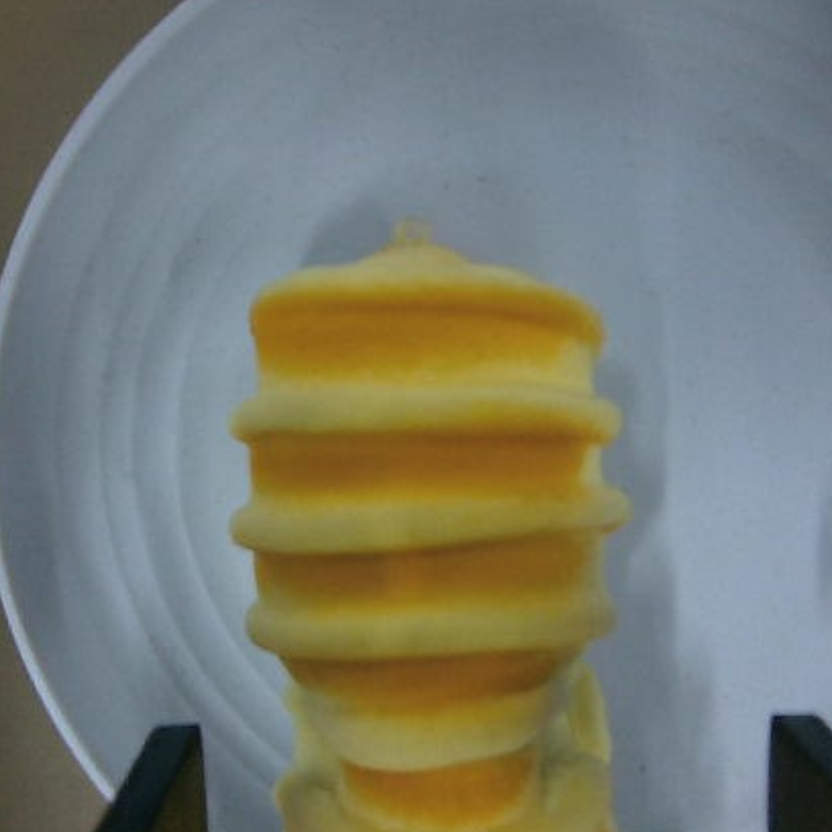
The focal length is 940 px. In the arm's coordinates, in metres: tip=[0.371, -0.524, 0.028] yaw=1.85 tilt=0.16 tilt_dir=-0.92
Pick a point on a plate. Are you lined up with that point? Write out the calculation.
Plate: at (761, 131)
Spot straight below the gripper: (482, 749)
Error right in the picture ≈ 0.047 m
Error up in the picture ≈ 0.104 m
Picture right, in the arm's axes = (cos(yaw), sin(yaw)) = (cos(1.85), sin(1.85)) = (-0.276, 0.961)
Picture up, in the arm's axes = (-sin(yaw), cos(yaw)) = (-0.961, -0.276)
Move = error right × picture right + error up × picture up = 0.047 × (-0.276, 0.961) + 0.104 × (-0.961, -0.276) = (-0.113, 0.016) m
Goal = tip + move = (0.371, -0.524) + (-0.113, 0.016) = (0.258, -0.508) m
Distance to move = √((-0.113)² + 0.016²) = 0.114 m
Lined up (within 0.02 m)? 0.114 ≥ 0.02, so no
